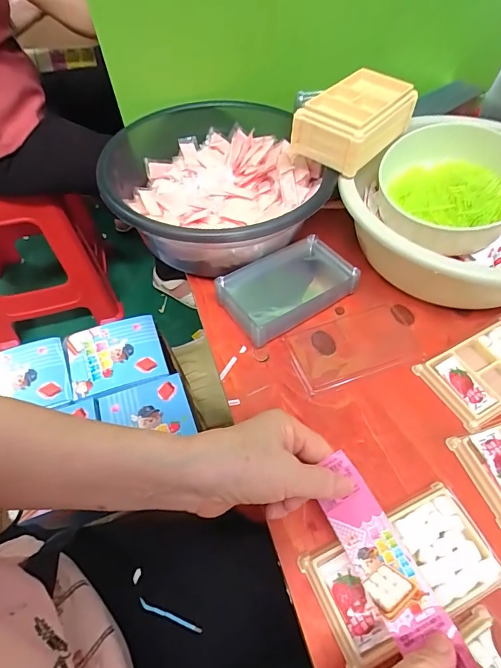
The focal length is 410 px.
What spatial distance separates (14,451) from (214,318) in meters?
0.244

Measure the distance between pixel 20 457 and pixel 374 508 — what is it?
24.4 centimetres

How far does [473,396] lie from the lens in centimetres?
38.5

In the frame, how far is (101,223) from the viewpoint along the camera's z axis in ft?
4.862

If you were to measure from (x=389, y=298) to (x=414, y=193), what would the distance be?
0.154m

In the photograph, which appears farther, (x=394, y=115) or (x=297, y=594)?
(x=394, y=115)

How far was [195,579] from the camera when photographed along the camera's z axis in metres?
0.450

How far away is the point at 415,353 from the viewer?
0.421 m

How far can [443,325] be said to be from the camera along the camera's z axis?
446 millimetres

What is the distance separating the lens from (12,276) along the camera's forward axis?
1.454 metres

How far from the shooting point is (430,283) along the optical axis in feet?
1.406

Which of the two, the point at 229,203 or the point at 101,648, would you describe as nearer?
the point at 101,648

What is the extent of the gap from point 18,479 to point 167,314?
107.1cm

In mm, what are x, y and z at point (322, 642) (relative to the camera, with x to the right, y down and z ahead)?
(51, 219, 288)

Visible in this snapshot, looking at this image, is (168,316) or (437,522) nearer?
(437,522)

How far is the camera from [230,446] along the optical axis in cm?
26.1

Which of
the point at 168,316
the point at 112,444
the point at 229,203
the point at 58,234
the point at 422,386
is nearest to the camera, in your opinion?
the point at 112,444

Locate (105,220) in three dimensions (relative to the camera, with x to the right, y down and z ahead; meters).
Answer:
(-0.529, -0.414, 1.477)

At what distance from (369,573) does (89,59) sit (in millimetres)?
1330

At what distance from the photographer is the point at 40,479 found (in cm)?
26.7

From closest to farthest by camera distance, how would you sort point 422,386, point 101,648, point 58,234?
point 101,648 → point 422,386 → point 58,234

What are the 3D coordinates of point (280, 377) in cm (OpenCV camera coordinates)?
(3.0, 4.5, 41.3)
